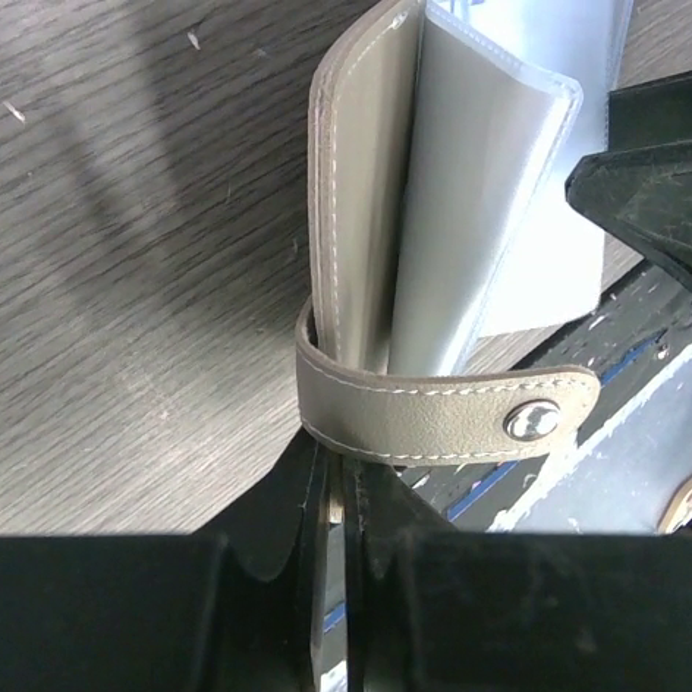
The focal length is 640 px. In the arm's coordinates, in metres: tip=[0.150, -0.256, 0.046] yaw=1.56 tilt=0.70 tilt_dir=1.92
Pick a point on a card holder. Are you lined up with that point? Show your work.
Card holder: pixel (409, 421)
Going straight down, the gripper lands at: (251, 362)
Offset right in the image ≈ -0.012 m, after correcting for the viewing angle (in raw pixels, the point is right of the landing spot)
Offset up in the image ≈ 0.038 m, after correcting for the viewing angle (in raw pixels, the point is below the landing spot)
Image right, in the arm's axes = (cos(yaw), sin(yaw)) = (cos(1.56), sin(1.56)) = (0.011, 1.000)
Image up, in the arm's axes = (-sin(yaw), cos(yaw)) = (-1.000, 0.011)
Move = offset right × image right + offset up × image up = -0.012 × (0.011, 1.000) + 0.038 × (-1.000, 0.011) = (-0.038, -0.012) m
Target = tip + move = (0.150, -0.256) + (-0.038, -0.012) = (0.112, -0.268) m
Distance to move = √((-0.038)² + (-0.012)²) = 0.040 m
Lined up (within 0.02 m)? 0.040 ≥ 0.02, so no
